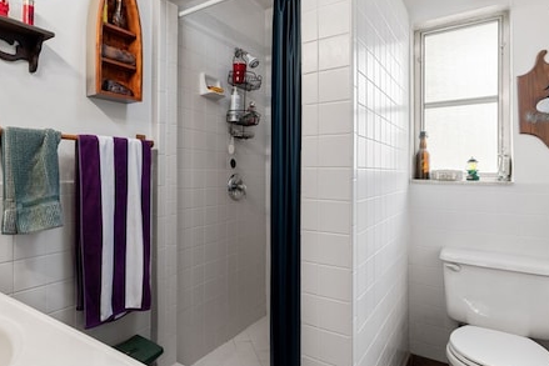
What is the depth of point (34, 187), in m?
1.133
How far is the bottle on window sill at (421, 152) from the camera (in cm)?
203.3
